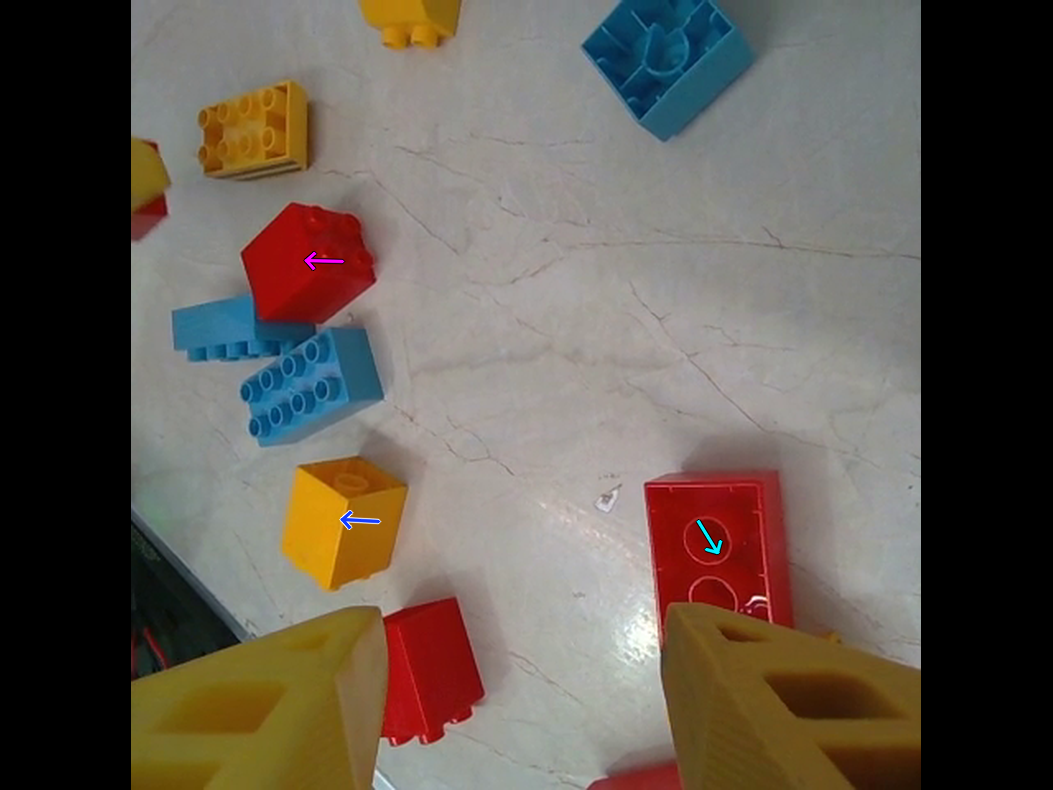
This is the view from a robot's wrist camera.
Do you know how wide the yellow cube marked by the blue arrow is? 44 mm.
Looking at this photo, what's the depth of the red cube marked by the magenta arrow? 242 mm.
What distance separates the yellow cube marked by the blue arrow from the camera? 237 mm.
